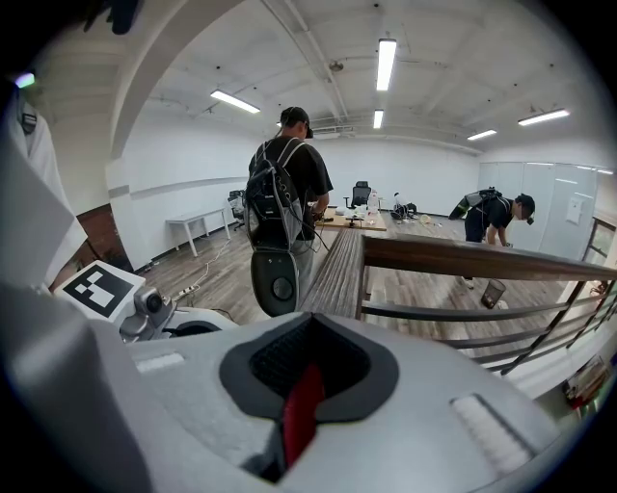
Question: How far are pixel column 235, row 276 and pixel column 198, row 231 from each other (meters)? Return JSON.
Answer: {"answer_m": 2.297}

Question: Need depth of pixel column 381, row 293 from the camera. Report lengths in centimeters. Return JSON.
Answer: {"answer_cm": 141.2}

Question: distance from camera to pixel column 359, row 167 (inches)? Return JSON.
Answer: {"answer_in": 180.2}

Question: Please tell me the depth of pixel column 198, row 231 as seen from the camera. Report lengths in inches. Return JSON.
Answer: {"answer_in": 119.2}

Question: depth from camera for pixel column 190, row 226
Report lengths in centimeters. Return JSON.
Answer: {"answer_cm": 282.7}

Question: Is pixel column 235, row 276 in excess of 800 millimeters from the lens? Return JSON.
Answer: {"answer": true}

